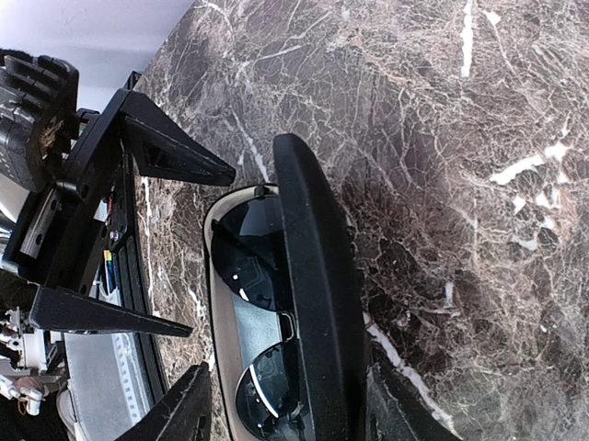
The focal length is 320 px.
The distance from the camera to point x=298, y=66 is 20.2cm.
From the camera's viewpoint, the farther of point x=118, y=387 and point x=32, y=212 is point x=118, y=387.
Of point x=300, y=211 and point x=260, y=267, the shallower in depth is point x=300, y=211.
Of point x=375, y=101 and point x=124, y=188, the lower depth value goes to point x=375, y=101.
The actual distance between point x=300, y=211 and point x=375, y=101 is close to 9.4cm.
